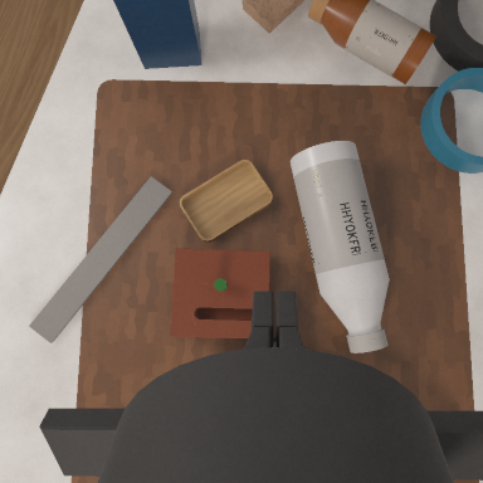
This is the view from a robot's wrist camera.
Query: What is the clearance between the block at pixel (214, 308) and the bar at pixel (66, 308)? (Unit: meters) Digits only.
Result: 0.039
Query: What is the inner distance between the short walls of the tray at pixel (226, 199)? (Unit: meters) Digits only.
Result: 0.070
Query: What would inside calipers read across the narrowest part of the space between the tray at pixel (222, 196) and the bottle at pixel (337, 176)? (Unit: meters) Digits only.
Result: 0.022
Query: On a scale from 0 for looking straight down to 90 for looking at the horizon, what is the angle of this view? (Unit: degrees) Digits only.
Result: 8
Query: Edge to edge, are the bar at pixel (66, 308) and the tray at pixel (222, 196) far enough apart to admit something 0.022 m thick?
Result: no
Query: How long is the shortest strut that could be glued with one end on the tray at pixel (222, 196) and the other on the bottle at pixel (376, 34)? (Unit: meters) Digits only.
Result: 0.136
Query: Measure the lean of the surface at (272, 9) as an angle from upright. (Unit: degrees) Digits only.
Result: 89
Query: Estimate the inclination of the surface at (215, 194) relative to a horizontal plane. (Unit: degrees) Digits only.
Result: 0
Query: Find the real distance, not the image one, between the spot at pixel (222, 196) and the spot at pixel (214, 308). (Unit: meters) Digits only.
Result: 0.100
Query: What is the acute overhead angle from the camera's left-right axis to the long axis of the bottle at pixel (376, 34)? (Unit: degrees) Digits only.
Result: 32
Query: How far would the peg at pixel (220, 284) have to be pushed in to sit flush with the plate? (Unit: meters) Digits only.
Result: 0.014
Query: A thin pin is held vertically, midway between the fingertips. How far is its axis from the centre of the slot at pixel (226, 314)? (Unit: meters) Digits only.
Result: 0.028
